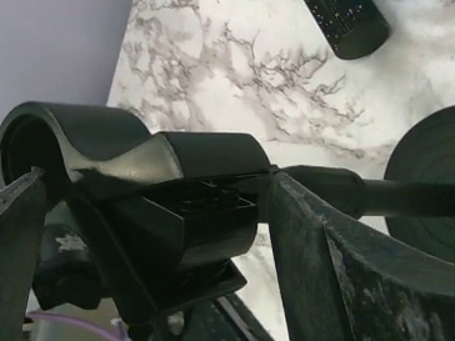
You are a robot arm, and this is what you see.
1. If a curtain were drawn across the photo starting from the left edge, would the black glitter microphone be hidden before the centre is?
No
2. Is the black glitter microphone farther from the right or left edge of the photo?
Left
